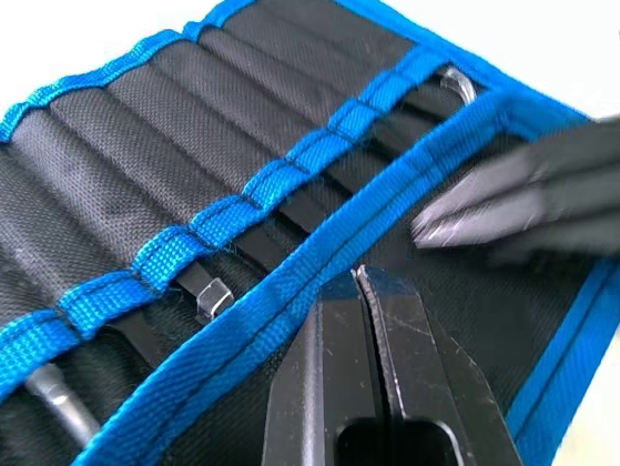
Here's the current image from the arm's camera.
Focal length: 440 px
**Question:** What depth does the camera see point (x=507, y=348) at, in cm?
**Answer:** Point (x=507, y=348) sits about 10.5 cm away.

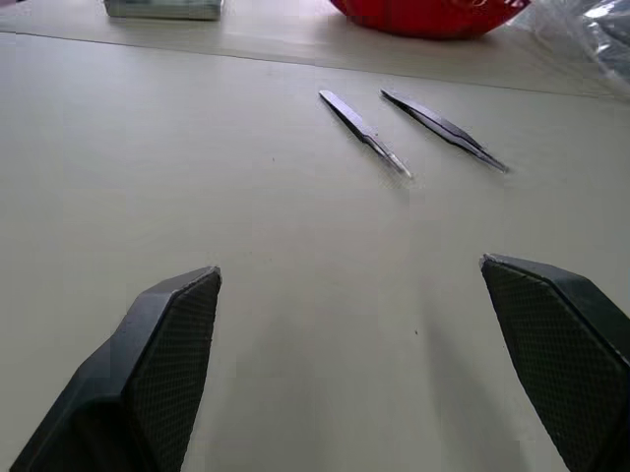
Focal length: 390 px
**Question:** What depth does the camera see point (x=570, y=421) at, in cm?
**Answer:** Point (x=570, y=421) sits about 6.8 cm away.

